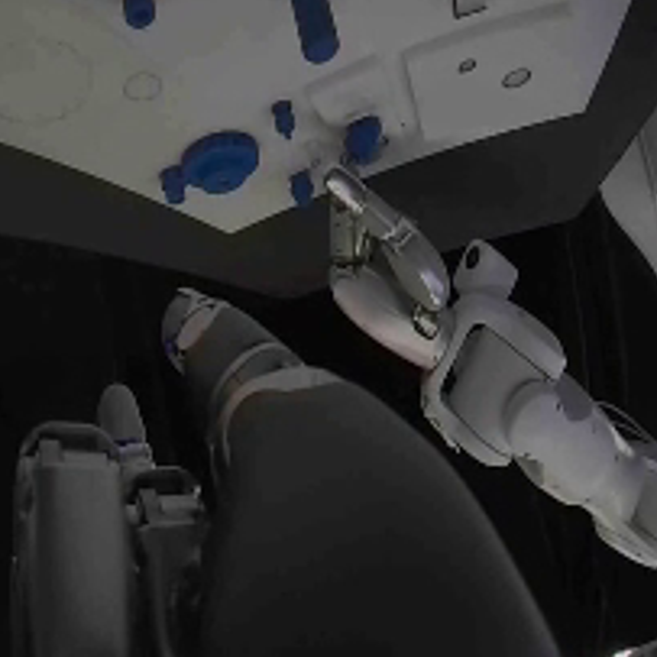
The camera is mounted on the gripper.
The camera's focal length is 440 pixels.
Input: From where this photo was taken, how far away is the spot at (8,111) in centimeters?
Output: 20.1 centimetres
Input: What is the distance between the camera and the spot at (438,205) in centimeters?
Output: 58.9 centimetres
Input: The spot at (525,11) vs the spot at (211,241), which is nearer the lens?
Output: The spot at (525,11)
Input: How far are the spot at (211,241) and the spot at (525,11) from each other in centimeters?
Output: 39.3 centimetres
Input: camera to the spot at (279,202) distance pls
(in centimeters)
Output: 46.2 centimetres
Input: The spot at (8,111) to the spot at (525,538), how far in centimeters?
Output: 135.6 centimetres
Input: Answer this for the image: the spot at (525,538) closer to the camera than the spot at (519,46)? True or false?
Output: False
